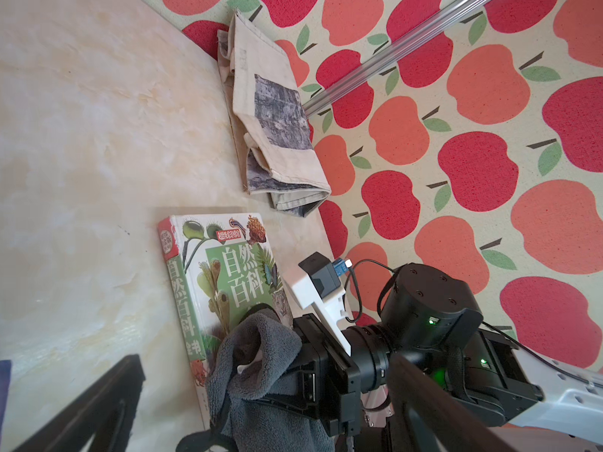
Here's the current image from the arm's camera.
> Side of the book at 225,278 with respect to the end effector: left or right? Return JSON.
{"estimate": "left"}
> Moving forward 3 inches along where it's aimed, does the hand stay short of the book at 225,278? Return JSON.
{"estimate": true}
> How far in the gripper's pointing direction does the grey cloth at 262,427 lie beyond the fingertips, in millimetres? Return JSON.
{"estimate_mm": 58}
